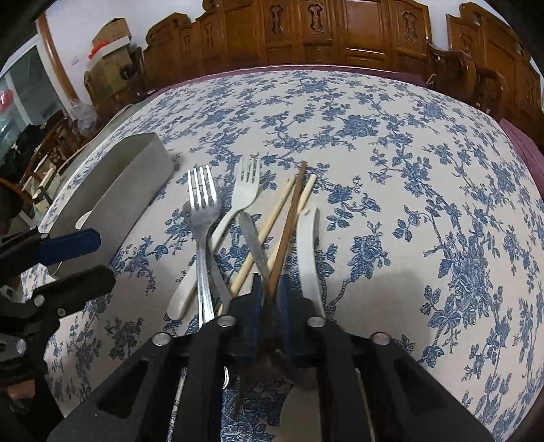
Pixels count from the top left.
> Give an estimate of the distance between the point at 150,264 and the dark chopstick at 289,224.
5.1 inches.
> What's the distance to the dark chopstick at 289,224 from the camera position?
6.1 inches.
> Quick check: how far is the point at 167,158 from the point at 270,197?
5.6 inches.
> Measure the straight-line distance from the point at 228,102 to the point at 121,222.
11.7 inches.
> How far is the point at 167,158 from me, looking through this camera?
8.7 inches.
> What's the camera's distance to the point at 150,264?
6.5 inches.
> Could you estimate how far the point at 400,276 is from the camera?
4.7 inches.
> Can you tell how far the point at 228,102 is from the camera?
13.5 inches.
